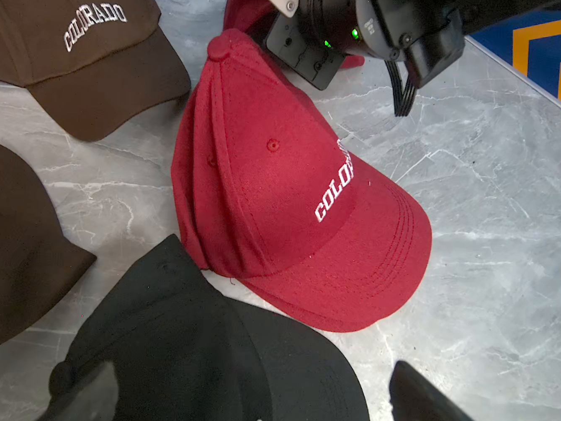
According to the wrist camera, the black cap near (241, 392) sits relative to the claw's center line at 0.078 m down.
The approach-axis offset between the TCP and the black cap near (241, 392) is 0.046 m.
The TCP must translate sideways to align with the black cap near (241, 392), by 0.009 m to the left.
Along the tool axis, the red COLORADO cap near (294, 219) sits beyond the tool tip by 0.119 m.
